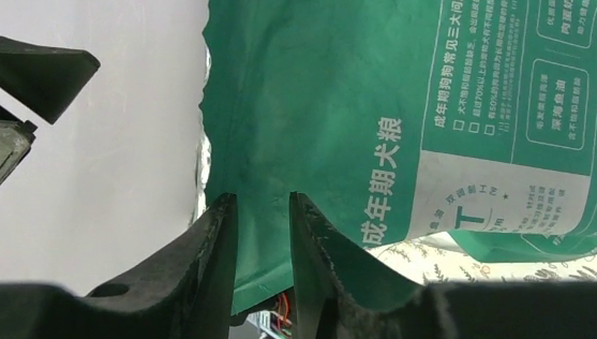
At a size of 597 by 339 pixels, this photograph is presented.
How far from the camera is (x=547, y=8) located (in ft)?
0.49

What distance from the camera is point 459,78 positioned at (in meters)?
0.14

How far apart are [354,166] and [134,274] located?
7.9 centimetres

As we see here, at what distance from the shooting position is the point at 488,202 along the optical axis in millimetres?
147

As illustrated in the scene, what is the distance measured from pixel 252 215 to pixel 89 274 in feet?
2.73

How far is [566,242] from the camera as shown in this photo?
18.2 cm

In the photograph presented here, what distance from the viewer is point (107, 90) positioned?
0.84 meters

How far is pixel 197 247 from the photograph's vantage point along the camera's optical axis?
95mm

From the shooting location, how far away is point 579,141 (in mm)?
155

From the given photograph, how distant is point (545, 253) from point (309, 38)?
130 millimetres

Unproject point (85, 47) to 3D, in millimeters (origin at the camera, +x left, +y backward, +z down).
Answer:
(390, -806, -221)

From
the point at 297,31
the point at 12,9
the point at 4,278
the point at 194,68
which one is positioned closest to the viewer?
the point at 297,31

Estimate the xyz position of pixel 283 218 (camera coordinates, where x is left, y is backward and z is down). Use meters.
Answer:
(0.005, -0.148, 0.015)

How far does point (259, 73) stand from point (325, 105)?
0.072 ft

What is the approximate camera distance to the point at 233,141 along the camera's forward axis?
139 mm

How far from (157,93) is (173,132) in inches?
3.36

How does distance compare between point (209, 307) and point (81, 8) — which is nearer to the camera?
point (209, 307)

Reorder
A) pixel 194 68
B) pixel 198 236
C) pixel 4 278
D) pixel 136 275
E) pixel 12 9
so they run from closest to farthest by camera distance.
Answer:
pixel 136 275
pixel 198 236
pixel 12 9
pixel 4 278
pixel 194 68

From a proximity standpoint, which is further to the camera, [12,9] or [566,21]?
[12,9]

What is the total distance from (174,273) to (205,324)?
1.0cm

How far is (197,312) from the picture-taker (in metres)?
0.07

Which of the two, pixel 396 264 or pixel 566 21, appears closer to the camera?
pixel 566 21

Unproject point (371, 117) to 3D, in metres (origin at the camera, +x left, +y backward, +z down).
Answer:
(-0.022, -0.141, -0.016)
